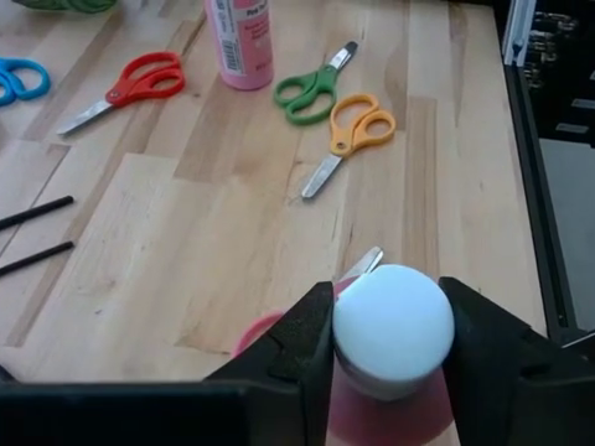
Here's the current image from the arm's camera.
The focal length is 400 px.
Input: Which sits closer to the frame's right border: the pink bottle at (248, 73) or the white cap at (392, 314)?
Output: the white cap
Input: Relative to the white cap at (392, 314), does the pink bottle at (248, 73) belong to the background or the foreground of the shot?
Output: the background
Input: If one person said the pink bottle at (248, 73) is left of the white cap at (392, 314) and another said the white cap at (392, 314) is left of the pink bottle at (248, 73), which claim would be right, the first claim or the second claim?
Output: the first claim
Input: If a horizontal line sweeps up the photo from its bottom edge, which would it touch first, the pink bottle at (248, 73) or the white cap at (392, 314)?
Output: the white cap
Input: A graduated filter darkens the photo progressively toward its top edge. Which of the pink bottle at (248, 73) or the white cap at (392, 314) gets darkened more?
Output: the pink bottle
